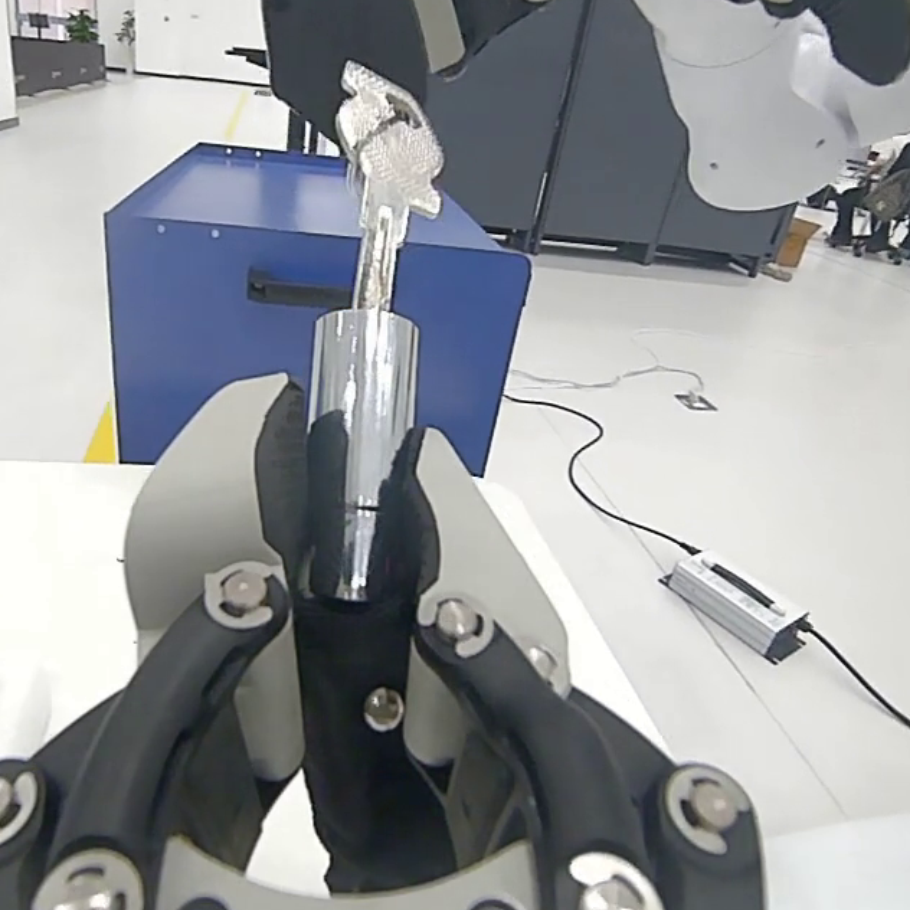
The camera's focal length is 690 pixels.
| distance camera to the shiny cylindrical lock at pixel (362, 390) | 12 cm |
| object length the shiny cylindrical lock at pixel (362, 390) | 5 cm |
